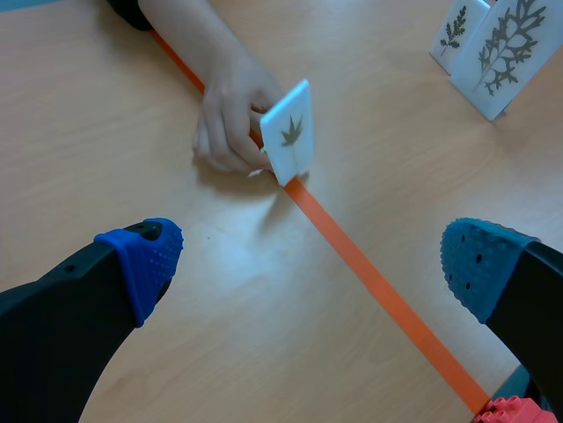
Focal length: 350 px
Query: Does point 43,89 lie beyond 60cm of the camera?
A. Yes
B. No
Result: B. No
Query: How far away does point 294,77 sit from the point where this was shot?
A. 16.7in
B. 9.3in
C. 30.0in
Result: A. 16.7in
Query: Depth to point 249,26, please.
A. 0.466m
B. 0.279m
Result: A. 0.466m
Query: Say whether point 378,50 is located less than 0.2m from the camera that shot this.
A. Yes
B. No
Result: B. No
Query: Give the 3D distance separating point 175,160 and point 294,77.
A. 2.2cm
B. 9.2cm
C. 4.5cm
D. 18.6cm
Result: D. 18.6cm
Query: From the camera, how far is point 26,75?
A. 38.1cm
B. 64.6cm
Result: A. 38.1cm
